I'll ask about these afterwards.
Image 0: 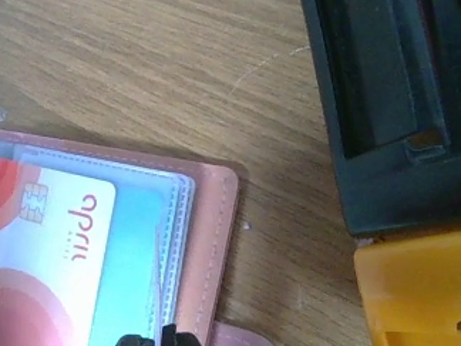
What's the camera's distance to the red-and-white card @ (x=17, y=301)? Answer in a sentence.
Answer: Measured from the camera, the red-and-white card @ (x=17, y=301) is 162 mm away.
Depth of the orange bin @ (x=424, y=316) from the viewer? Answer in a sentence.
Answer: The camera sees the orange bin @ (x=424, y=316) at a depth of 93 mm.
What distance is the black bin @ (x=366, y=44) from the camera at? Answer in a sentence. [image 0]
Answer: The black bin @ (x=366, y=44) lies at roughly 110 mm from the camera.
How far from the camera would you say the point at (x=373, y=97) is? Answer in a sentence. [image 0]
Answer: Seen from the camera, the point at (x=373, y=97) lies at a depth of 108 mm.
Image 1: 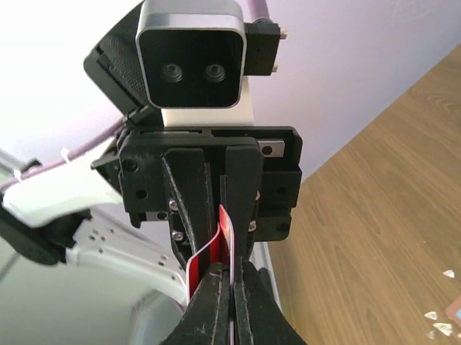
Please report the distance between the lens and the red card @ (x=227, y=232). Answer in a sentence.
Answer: From where the picture was taken, the red card @ (x=227, y=232) is about 110 mm away.
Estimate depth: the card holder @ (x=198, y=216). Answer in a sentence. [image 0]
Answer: As far as I can tell, the card holder @ (x=198, y=216) is 155 mm from the camera.
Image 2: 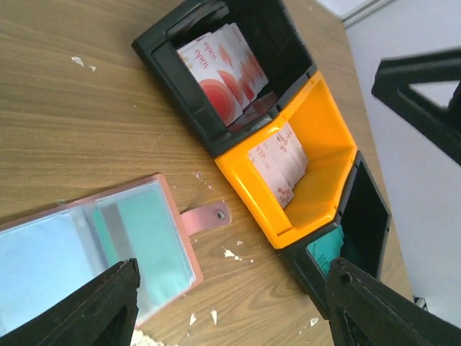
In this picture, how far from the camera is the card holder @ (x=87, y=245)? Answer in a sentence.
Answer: The image puts the card holder @ (x=87, y=245) at a depth of 192 mm.
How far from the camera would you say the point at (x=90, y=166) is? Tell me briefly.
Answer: The scene depth at the point at (x=90, y=166) is 213 mm.
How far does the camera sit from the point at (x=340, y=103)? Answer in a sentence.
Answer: Relative to the camera, the point at (x=340, y=103) sits at a depth of 575 mm.
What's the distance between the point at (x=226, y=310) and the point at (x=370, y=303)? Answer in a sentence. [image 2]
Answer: Measured point to point, the point at (x=226, y=310) and the point at (x=370, y=303) are 232 mm apart.
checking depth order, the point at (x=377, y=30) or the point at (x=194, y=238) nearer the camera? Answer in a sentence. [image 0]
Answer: Between the point at (x=377, y=30) and the point at (x=194, y=238), the one closer to the camera is the point at (x=377, y=30).
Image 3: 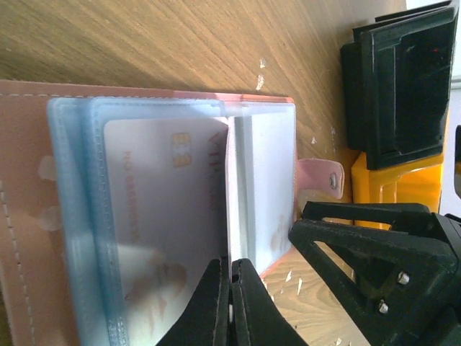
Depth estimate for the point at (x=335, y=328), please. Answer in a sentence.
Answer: The image puts the point at (x=335, y=328) at a depth of 312 mm.
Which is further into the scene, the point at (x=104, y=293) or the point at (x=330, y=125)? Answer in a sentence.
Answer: Of the two, the point at (x=104, y=293) and the point at (x=330, y=125), the farther is the point at (x=330, y=125).
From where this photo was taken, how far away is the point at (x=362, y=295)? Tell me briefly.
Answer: The point at (x=362, y=295) sits 163 mm from the camera.
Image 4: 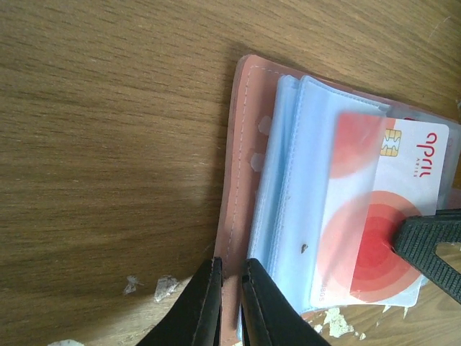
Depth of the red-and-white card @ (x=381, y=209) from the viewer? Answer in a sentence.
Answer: From the viewpoint of this photo, the red-and-white card @ (x=381, y=209) is 125 mm away.
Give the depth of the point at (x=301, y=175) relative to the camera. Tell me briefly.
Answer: The scene depth at the point at (x=301, y=175) is 104 mm.
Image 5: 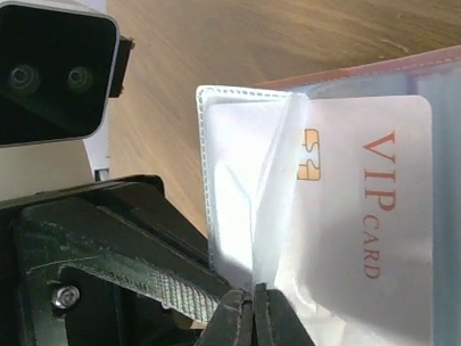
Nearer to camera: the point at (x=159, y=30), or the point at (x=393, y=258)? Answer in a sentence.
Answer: In the comparison between the point at (x=159, y=30) and the point at (x=393, y=258), the closer to the camera is the point at (x=393, y=258).
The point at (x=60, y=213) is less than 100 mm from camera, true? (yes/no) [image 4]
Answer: yes
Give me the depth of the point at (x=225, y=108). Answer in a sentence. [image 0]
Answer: The range from the camera to the point at (x=225, y=108) is 155 mm.
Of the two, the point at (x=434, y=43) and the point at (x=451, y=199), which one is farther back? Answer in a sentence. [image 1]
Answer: Of the point at (x=434, y=43) and the point at (x=451, y=199), the one farther from the camera is the point at (x=434, y=43).
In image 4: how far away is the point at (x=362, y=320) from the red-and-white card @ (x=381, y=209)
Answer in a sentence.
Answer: The real-world distance between the red-and-white card @ (x=381, y=209) and the point at (x=362, y=320) is approximately 78 mm.
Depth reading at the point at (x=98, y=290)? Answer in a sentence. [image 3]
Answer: The distance from the camera to the point at (x=98, y=290) comes out to 80 mm.
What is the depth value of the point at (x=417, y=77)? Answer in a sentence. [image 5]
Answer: The camera sees the point at (x=417, y=77) at a depth of 97 mm.
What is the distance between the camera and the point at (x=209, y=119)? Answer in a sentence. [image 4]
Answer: The range from the camera to the point at (x=209, y=119) is 92 mm.
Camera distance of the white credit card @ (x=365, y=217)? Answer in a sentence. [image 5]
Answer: The white credit card @ (x=365, y=217) appears at a camera distance of 99 mm.
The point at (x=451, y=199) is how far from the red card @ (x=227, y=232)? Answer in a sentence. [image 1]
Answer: The distance from the red card @ (x=227, y=232) to the point at (x=451, y=199) is 411 mm.
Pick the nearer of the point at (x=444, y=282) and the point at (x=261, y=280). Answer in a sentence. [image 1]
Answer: For the point at (x=444, y=282) versus the point at (x=261, y=280), closer to the camera is the point at (x=261, y=280).
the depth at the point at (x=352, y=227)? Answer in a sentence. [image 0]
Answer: The distance from the camera to the point at (x=352, y=227) is 110 mm.
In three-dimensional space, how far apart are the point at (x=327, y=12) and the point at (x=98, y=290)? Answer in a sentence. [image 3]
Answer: The vector from the point at (x=327, y=12) to the point at (x=98, y=290) has a length of 243 mm.
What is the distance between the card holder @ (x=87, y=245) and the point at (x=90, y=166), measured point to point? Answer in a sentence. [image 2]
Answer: The card holder @ (x=87, y=245) and the point at (x=90, y=166) sit about 60 mm from each other.
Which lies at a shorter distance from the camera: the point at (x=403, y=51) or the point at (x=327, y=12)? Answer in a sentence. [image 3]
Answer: For the point at (x=403, y=51) versus the point at (x=327, y=12), closer to the camera is the point at (x=327, y=12).
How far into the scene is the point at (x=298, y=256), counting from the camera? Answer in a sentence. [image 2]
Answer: The camera is separated from the point at (x=298, y=256) by 302 mm.
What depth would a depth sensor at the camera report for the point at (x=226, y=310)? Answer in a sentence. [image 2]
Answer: Measured from the camera, the point at (x=226, y=310) is 272 mm away.
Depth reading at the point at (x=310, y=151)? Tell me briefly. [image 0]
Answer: The point at (x=310, y=151) sits 147 mm from the camera.
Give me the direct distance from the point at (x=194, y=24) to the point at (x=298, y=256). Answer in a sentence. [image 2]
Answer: As the crow flies, the point at (x=194, y=24) to the point at (x=298, y=256) is 256 mm.
